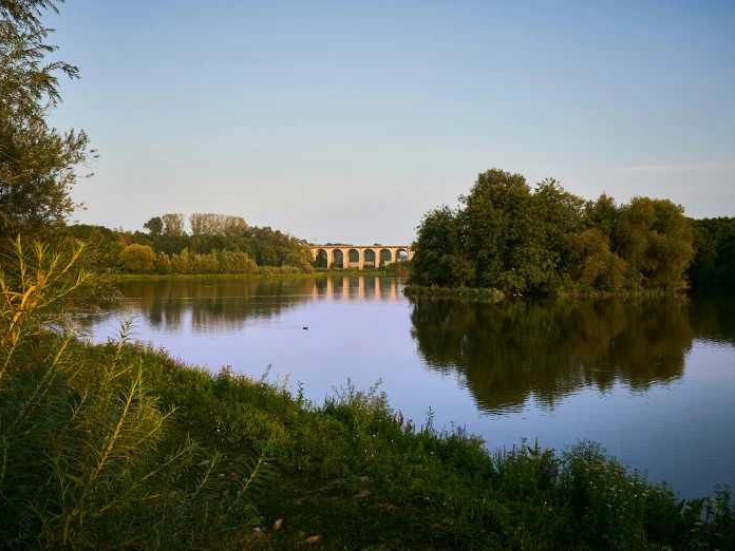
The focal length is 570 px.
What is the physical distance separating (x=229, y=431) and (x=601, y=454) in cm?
577

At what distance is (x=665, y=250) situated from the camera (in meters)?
50.7

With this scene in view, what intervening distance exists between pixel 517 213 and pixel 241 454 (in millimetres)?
45248

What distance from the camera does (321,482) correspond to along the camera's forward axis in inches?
255

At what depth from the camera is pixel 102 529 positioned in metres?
2.05

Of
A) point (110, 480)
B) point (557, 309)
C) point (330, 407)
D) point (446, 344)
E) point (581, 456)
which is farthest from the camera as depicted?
point (557, 309)

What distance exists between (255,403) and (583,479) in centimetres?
528

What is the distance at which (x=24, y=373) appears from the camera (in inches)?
94.9

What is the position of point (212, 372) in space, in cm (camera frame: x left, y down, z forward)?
(402, 251, 1474)

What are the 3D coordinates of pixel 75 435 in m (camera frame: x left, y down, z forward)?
(1.20, 0.66, 2.31)

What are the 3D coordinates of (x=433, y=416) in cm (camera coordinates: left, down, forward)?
(-135, 288, 1174)

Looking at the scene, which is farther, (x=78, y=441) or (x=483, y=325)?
(x=483, y=325)

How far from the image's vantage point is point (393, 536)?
205 inches

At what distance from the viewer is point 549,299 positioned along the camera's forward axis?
4673 cm

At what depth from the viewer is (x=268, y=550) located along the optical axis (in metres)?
4.85

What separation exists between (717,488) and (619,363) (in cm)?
1044

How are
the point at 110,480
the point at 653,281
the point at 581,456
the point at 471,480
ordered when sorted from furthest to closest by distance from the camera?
the point at 653,281 → the point at 581,456 → the point at 471,480 → the point at 110,480

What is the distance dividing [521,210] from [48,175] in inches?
1659

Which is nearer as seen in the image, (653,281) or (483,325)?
(483,325)

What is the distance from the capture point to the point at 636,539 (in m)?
5.31

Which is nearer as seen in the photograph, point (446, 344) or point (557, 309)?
point (446, 344)

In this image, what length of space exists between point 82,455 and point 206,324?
26471mm

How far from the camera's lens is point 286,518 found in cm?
562
